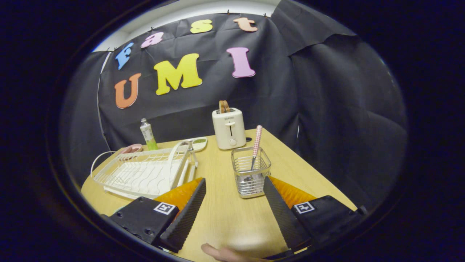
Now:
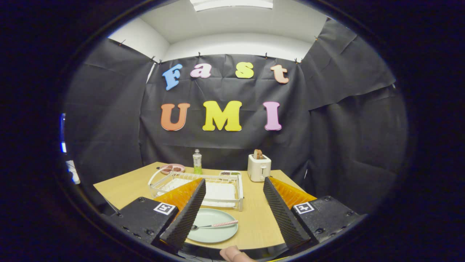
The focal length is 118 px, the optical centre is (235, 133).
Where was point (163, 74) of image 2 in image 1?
[116, 57]
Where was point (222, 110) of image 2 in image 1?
[175, 66]
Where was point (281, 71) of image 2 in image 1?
[247, 22]
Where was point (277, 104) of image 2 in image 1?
[244, 49]
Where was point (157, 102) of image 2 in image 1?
[111, 84]
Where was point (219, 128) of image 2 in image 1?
[175, 87]
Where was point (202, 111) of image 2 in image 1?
[154, 75]
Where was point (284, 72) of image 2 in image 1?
[252, 23]
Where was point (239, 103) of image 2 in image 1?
[196, 55]
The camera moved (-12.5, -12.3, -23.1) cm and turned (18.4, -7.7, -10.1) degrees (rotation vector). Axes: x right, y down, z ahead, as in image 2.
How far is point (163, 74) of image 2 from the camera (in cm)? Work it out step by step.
In image 1: (116, 57)
Lens distortion: too large to triangulate
Depth by eye ≈ 97.4 cm
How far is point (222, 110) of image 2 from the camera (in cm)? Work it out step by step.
In image 1: (175, 66)
Lens distortion: too large to triangulate
Depth by eye ≈ 102.2 cm
